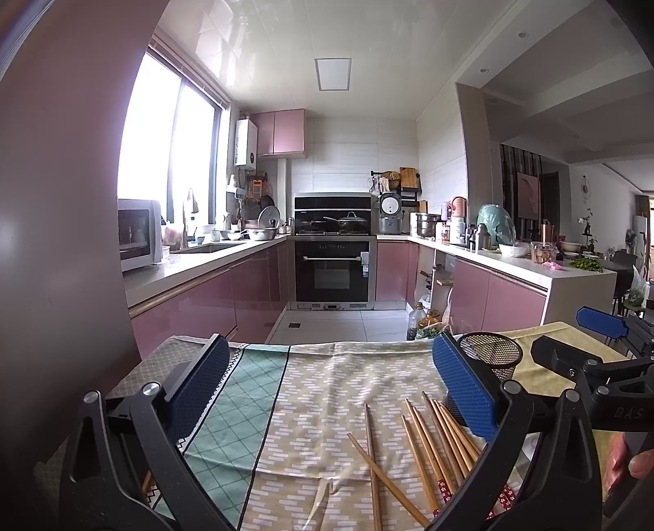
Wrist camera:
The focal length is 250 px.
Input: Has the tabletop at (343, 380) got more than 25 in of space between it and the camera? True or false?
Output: False.
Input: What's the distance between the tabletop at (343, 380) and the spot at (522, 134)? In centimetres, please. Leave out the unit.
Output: 398.8
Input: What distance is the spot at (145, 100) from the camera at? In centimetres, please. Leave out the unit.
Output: 102.6
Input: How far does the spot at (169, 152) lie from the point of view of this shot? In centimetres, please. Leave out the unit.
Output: 143.9
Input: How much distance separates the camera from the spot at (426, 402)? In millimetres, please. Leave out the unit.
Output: 279
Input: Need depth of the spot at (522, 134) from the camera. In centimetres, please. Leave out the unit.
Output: 242.9
